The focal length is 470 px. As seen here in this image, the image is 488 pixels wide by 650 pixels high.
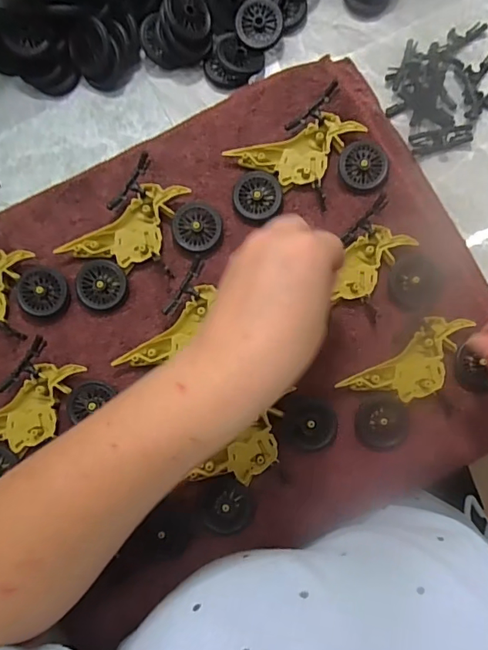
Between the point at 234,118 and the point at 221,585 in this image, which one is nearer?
the point at 221,585

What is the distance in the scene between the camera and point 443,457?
1.081ft

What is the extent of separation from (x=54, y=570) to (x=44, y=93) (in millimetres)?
367

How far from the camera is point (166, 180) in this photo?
384 mm

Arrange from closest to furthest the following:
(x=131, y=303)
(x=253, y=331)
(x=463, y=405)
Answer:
1. (x=253, y=331)
2. (x=463, y=405)
3. (x=131, y=303)

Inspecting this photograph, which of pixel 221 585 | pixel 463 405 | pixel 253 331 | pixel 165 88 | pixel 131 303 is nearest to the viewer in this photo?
pixel 253 331

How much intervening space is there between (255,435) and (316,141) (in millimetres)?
230

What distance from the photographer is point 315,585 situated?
0.24 m

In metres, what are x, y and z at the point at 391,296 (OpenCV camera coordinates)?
(0.112, -0.020, 0.352)

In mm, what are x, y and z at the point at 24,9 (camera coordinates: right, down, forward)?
(-163, -235, 395)

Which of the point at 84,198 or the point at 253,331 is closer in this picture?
the point at 253,331

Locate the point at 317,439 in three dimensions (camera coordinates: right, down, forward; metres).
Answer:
(0.054, 0.084, 0.329)

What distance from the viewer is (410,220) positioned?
36.2 cm

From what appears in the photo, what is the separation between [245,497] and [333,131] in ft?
0.93

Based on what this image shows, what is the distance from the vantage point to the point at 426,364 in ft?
1.10

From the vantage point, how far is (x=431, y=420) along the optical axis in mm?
331

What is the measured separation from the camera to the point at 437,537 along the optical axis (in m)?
0.26

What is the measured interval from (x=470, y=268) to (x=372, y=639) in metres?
0.27

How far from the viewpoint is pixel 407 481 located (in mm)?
329

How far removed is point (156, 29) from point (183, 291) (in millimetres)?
211

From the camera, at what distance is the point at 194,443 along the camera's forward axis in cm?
21.9

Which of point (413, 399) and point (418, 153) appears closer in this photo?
point (413, 399)

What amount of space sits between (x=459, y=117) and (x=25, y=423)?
409mm
